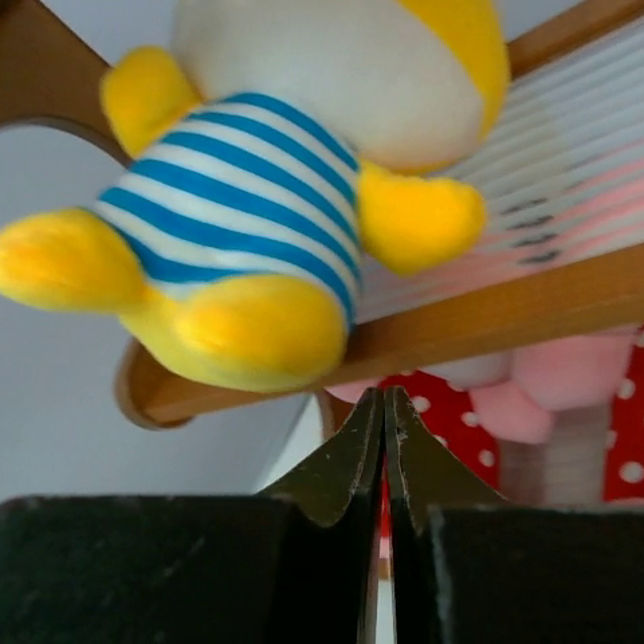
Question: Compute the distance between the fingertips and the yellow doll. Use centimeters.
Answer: The gap is 8.4 cm.

